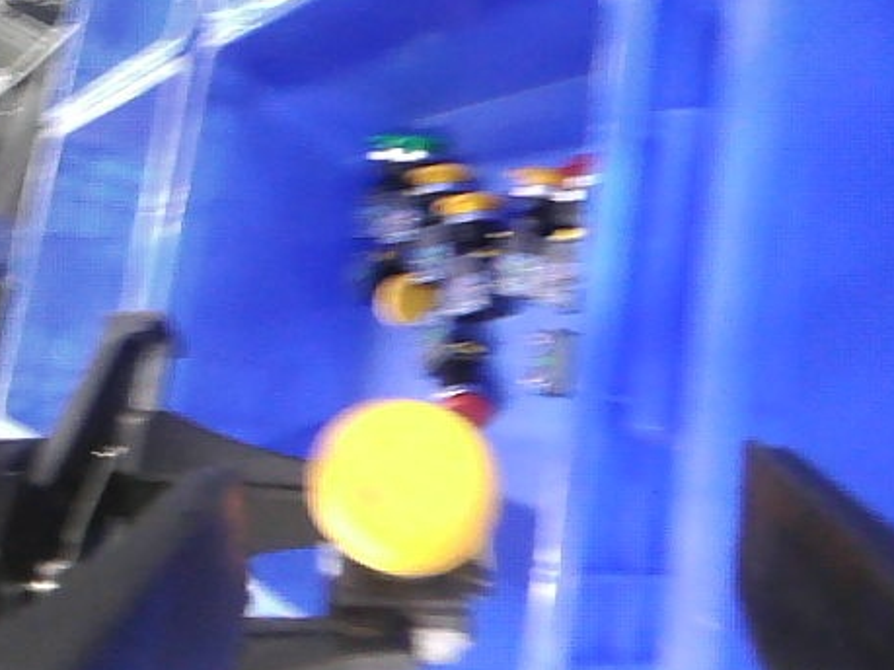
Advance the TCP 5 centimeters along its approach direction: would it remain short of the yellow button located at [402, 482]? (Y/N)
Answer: Y
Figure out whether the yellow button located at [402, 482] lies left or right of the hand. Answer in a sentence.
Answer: In this image, the yellow button located at [402, 482] sits on the gripper's left.
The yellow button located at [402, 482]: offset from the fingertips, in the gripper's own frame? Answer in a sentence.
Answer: In the tool frame, the offset from the fingertips to the yellow button located at [402, 482] is 1.8 centimeters to the left, 4.2 centimeters down and 7.4 centimeters forward.
